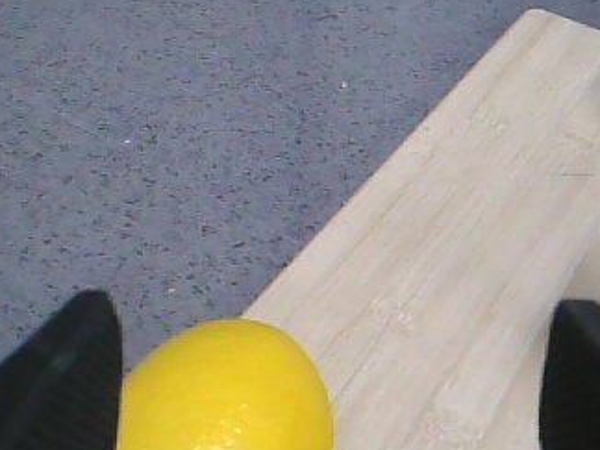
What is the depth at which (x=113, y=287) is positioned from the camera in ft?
1.260

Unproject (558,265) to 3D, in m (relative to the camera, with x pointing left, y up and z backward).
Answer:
(-0.106, -0.017, -0.377)

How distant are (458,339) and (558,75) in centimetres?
18.7

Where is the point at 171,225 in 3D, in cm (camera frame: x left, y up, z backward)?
(5.7, 0.0, -40.9)

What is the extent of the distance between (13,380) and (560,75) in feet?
1.377

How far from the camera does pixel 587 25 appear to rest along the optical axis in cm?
53.8

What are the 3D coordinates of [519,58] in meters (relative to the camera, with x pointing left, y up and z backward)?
(-0.118, 0.089, -0.478)

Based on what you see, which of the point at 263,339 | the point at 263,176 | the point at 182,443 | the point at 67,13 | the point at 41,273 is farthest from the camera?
the point at 67,13

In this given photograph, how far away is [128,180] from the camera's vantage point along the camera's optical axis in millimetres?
428

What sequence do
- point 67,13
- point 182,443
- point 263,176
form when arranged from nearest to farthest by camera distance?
point 182,443 → point 263,176 → point 67,13

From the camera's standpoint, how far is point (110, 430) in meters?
0.113

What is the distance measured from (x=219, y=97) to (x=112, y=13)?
10.0cm

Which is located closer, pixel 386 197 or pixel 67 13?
pixel 386 197

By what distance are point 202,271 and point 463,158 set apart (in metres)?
0.130

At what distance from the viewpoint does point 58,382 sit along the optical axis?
0.313 ft

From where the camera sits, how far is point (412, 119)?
46.7cm

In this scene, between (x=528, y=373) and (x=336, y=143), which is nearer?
(x=528, y=373)

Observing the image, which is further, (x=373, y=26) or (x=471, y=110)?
(x=373, y=26)

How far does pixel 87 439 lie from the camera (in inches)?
4.11

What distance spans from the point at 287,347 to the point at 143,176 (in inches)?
6.96

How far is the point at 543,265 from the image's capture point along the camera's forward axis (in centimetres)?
37.7

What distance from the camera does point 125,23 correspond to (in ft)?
1.702

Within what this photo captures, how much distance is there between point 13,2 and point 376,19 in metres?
0.212
